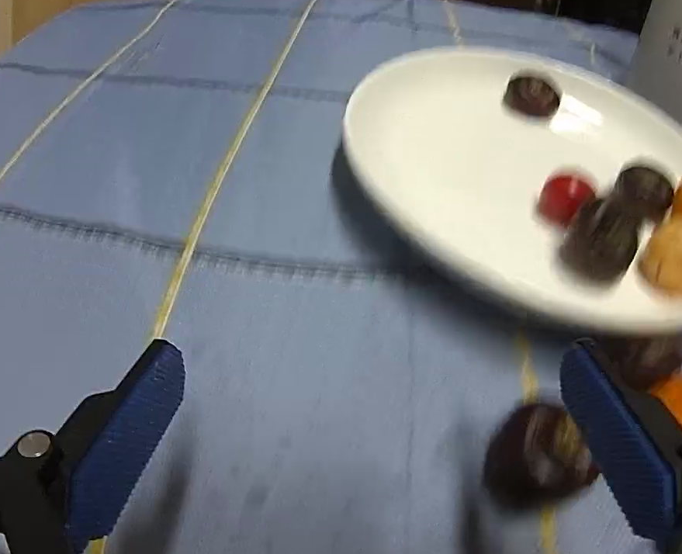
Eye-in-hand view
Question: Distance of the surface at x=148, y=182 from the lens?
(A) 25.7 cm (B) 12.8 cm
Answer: A

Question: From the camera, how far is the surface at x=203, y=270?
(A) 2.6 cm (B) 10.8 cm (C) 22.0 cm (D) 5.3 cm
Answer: C

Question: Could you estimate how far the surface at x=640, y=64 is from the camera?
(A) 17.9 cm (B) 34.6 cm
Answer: B

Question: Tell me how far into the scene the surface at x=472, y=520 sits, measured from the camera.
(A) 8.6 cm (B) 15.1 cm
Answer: B

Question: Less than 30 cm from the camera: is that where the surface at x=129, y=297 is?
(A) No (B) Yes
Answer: B

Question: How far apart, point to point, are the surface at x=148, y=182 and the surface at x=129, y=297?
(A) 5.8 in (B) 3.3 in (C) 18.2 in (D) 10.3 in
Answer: B

